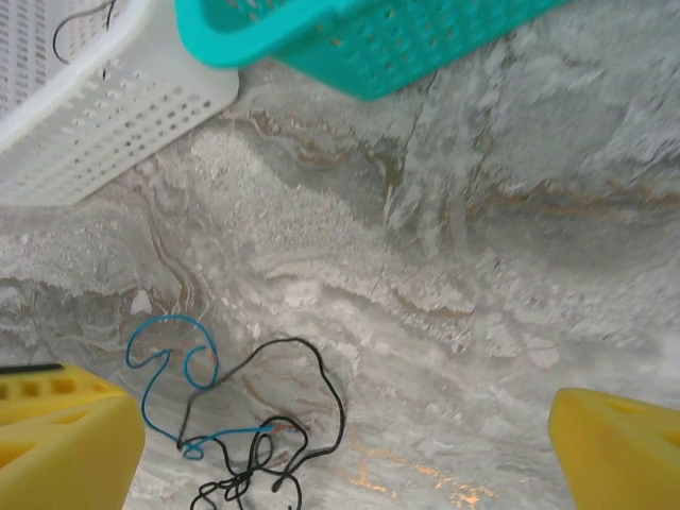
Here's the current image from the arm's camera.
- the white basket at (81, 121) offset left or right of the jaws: left 5.8 inches
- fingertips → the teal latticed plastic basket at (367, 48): 6.0 inches
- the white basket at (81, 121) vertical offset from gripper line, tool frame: up 1.6 inches
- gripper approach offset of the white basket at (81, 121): 6.9 inches
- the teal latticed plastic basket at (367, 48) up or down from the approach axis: up
